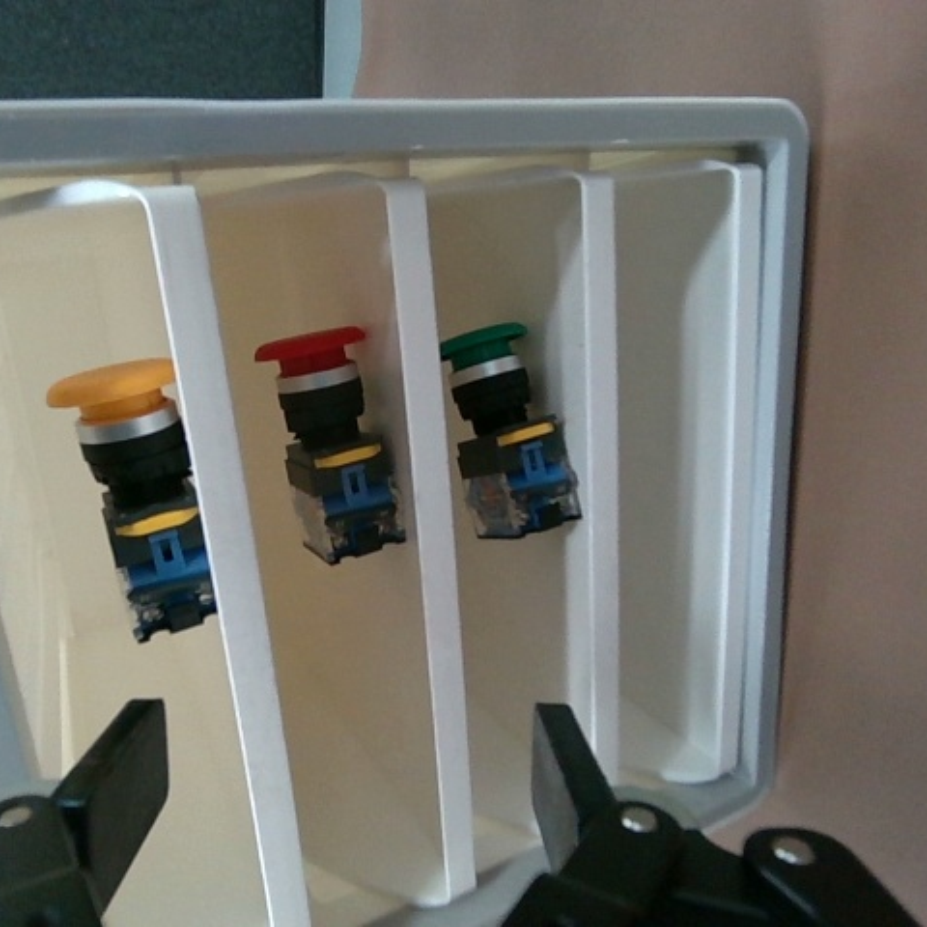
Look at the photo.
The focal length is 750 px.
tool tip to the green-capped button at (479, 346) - 0.158 m
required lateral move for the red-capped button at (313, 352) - left
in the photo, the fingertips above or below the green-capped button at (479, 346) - below
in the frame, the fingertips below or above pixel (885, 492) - below
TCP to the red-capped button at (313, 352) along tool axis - 0.092 m
